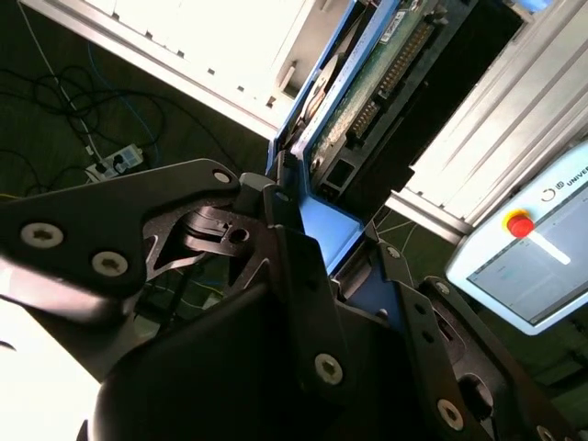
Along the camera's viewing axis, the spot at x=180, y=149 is 54 inches out.
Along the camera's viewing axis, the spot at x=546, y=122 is 18 inches out.
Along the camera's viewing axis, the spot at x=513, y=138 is 18 inches out.
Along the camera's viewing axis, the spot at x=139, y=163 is 54 inches out.
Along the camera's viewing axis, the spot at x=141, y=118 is 52 inches out.
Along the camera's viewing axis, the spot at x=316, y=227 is 5 inches out.
